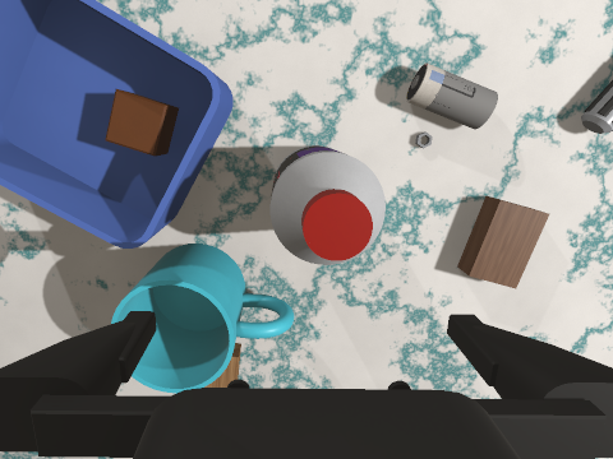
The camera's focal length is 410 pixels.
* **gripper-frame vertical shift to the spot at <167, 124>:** 6.2 cm up.
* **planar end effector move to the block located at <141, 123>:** 9.3 cm left and 6.3 cm up.
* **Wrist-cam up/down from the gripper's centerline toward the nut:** Up.
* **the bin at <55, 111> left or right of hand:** Left.
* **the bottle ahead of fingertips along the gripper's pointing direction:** 4.5 cm.
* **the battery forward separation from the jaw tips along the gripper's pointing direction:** 14.6 cm.
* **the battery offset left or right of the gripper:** 10.2 cm right.
